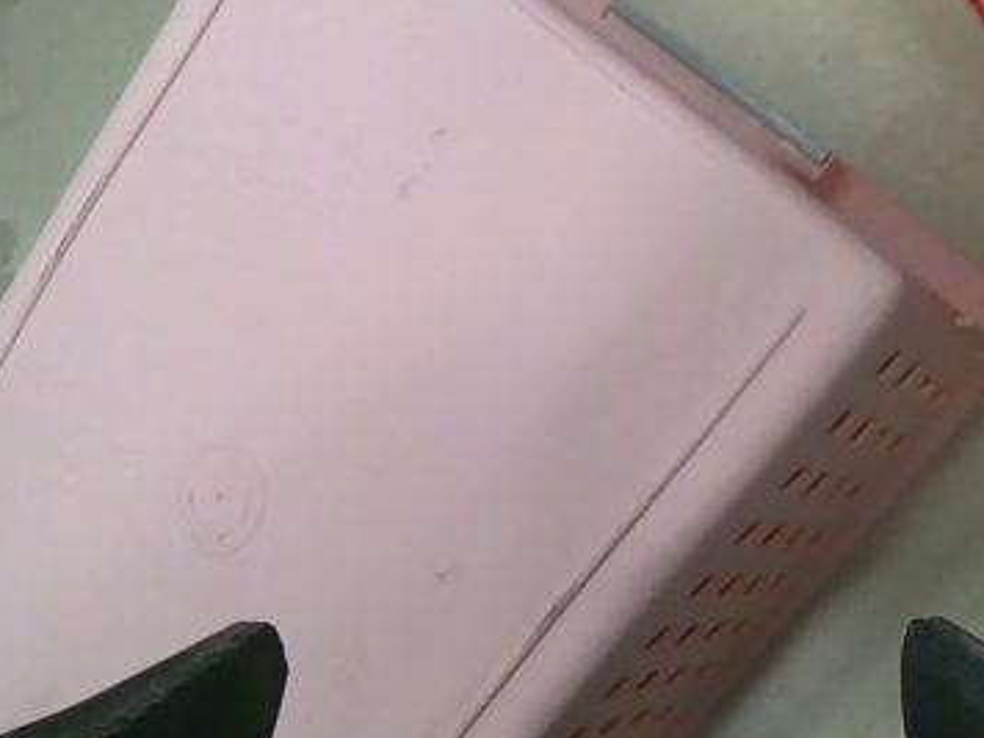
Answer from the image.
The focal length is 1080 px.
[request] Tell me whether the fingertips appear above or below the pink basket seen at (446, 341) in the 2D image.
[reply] below
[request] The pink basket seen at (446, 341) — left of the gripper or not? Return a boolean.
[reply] true
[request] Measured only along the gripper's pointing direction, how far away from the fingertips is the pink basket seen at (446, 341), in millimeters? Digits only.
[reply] 89
